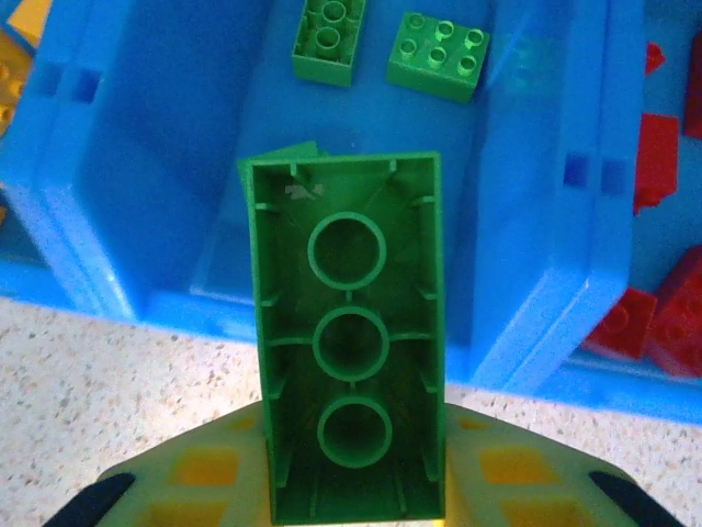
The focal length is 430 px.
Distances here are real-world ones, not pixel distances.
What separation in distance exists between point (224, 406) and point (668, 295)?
22.6cm

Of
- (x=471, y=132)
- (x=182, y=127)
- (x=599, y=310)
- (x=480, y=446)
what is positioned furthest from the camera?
(x=471, y=132)

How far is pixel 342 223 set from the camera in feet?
0.252

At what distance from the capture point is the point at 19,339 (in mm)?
220

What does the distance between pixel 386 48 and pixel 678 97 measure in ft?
0.549

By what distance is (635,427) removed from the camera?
21.5 centimetres

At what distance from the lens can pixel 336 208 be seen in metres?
0.078

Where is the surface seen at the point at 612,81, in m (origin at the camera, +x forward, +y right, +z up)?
(0.124, 0.076, 0.054)

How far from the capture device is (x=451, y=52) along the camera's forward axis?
226 millimetres

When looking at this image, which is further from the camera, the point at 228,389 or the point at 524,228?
the point at 228,389

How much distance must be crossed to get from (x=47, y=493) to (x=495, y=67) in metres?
0.306

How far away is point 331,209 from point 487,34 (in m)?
0.205

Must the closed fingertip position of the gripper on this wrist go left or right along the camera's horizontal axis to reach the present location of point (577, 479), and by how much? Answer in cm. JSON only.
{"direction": "right", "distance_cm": 3.1}

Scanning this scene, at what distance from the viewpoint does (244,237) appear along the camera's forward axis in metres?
0.225

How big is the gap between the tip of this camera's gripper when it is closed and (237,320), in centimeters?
8.8

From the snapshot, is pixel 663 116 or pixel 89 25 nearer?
pixel 89 25

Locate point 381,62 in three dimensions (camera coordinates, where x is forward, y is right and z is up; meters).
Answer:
(0.243, 0.016, 0.117)

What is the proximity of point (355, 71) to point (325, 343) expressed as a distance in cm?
20.7

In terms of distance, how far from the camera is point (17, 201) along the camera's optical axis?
12.2 centimetres

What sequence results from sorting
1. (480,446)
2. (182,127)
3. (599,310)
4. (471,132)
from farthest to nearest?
(471,132) → (182,127) → (599,310) → (480,446)

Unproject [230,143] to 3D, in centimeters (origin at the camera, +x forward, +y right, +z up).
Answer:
(22.7, -6.4, 6.6)

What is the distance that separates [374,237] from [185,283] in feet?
0.492

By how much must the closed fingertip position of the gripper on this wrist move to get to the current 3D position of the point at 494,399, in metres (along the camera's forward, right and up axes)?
(0.124, 0.070, -0.032)

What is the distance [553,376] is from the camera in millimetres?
163

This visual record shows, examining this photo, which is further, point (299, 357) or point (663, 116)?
point (663, 116)

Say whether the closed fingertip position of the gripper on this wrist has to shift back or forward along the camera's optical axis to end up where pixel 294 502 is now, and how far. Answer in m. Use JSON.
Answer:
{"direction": "back", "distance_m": 0.021}

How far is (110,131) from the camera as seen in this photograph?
0.127 m
